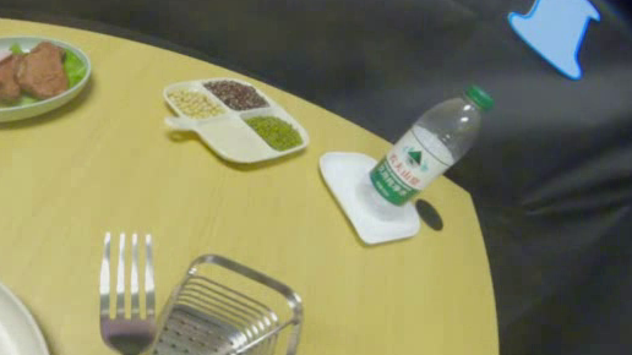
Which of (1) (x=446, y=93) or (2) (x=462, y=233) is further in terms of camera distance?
(1) (x=446, y=93)

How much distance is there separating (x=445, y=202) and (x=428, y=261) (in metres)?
0.162

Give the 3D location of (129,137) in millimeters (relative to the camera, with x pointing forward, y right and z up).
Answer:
(408, -197, 57)

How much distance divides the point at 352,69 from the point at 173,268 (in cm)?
52.1

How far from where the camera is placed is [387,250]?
1.566 ft

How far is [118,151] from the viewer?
38.5 centimetres

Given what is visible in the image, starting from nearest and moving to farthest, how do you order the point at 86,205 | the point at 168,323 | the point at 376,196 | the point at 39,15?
the point at 168,323
the point at 86,205
the point at 376,196
the point at 39,15

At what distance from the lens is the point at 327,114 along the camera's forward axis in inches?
25.89

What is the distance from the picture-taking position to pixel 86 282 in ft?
0.861

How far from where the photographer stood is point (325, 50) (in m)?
0.669

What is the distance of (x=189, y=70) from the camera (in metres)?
0.584

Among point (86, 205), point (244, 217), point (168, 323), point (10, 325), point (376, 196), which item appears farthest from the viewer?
point (376, 196)

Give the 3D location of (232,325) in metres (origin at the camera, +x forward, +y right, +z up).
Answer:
(0.287, -0.062, -0.130)

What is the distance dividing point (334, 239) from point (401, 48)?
1.347ft

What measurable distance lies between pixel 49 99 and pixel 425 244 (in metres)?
0.493

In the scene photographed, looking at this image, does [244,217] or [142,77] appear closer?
[244,217]

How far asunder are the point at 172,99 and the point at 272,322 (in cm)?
33.6

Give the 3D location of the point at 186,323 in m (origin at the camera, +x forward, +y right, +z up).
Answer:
(0.272, -0.095, -0.127)

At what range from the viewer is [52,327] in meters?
0.221

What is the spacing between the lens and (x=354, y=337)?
364mm

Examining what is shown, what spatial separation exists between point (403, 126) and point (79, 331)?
0.660 meters

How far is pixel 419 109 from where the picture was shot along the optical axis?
0.712 metres

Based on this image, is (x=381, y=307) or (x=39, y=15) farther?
(x=39, y=15)
